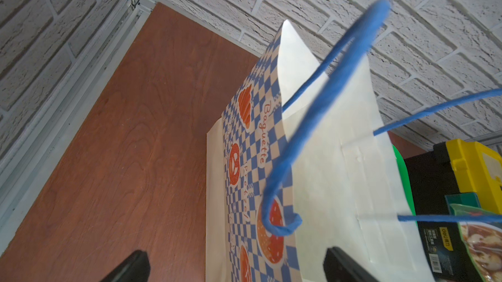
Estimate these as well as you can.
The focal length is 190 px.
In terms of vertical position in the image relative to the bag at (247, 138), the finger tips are further down.
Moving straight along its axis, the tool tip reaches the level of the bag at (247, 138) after 12 cm.
